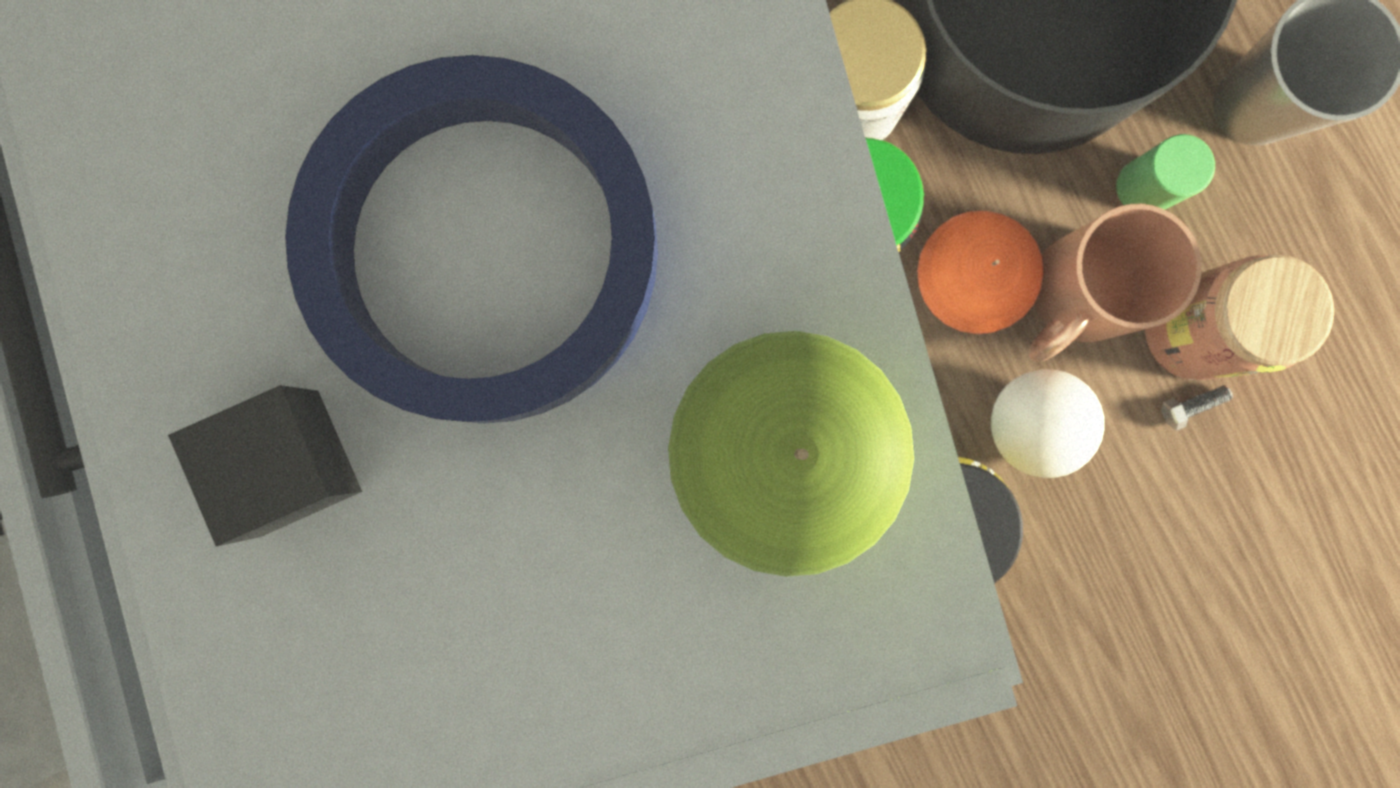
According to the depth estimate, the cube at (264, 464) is 312 mm from the camera.
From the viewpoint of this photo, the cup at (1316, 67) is 814 mm away.
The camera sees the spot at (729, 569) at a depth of 343 mm.
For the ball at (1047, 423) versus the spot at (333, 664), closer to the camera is the spot at (333, 664).
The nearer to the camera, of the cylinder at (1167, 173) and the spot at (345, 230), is the spot at (345, 230).
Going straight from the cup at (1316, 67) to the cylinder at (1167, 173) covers 143 mm.
